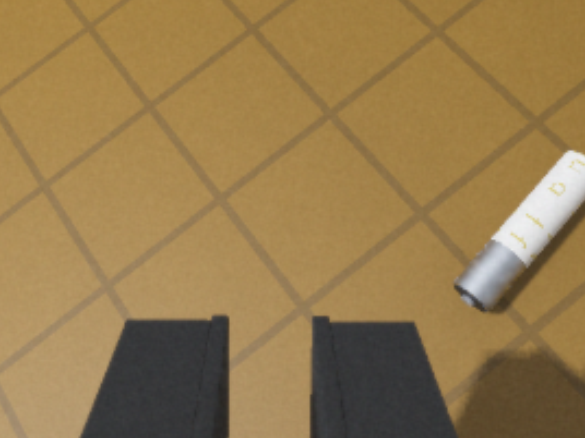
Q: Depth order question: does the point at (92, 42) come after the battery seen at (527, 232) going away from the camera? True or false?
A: true
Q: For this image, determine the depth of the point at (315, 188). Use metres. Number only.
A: 0.211
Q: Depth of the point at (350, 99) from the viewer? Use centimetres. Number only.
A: 21.8
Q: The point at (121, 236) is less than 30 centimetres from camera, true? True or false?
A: true
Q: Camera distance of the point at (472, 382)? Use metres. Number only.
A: 0.188
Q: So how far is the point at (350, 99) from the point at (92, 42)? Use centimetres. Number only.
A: 8.6
